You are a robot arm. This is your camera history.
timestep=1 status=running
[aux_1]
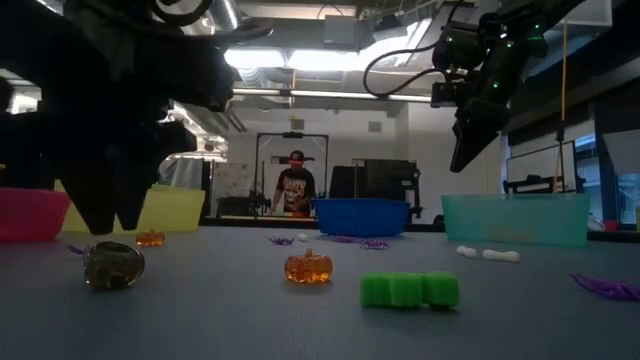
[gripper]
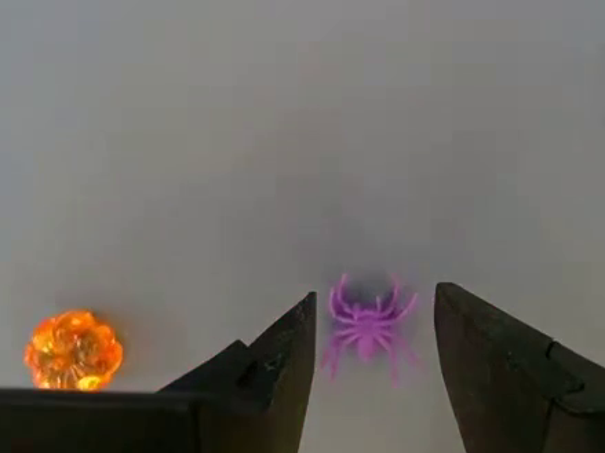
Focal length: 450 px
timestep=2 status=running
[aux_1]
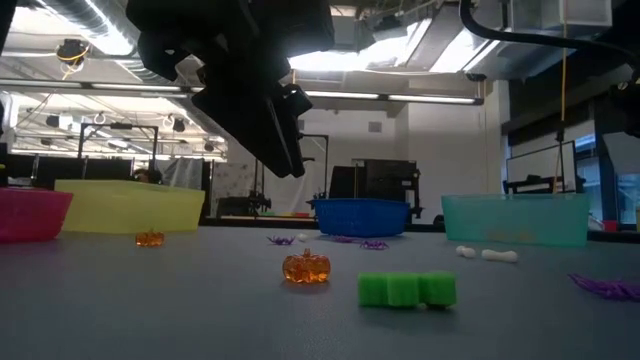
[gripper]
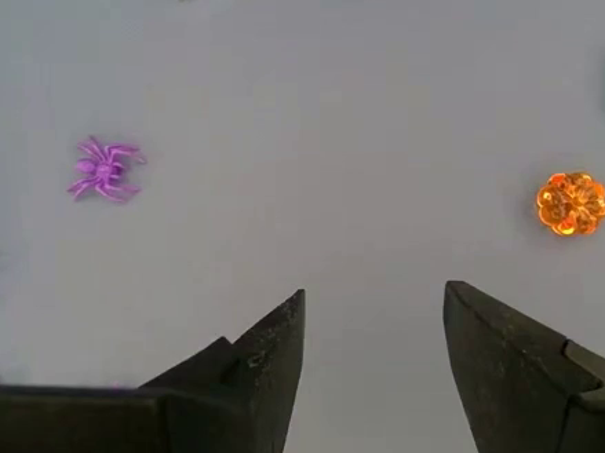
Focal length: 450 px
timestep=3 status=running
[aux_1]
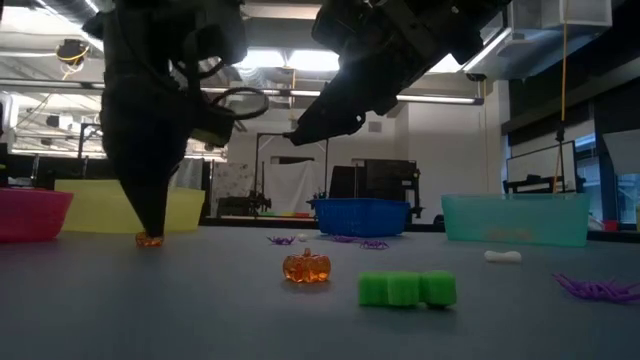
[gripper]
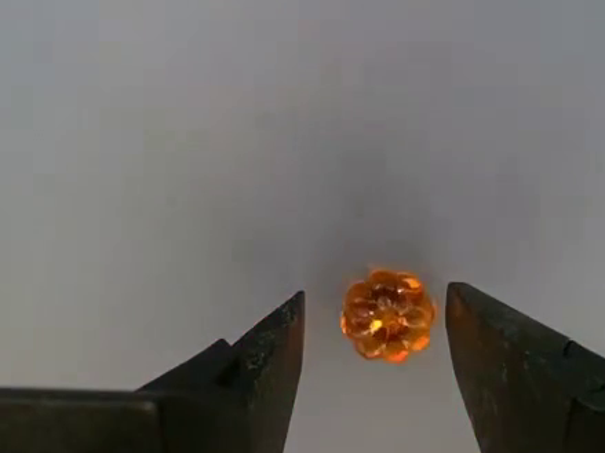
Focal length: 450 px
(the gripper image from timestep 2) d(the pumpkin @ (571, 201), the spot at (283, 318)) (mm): 125
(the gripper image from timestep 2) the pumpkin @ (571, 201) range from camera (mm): 155
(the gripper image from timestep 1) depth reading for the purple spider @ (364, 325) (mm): 127
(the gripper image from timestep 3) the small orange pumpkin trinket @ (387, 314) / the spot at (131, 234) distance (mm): 68
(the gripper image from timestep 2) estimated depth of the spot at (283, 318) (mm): 84
